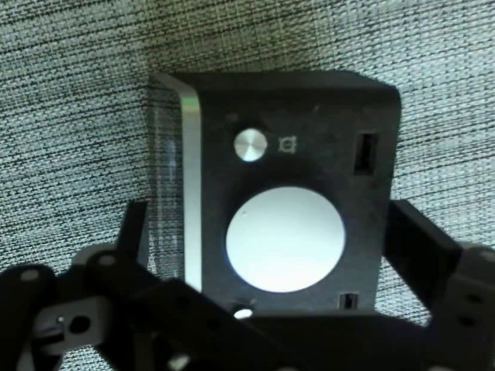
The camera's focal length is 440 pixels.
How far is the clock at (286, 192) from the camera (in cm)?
14.5
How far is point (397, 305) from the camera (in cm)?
23.6
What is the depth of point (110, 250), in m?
0.117
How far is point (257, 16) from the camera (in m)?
0.188
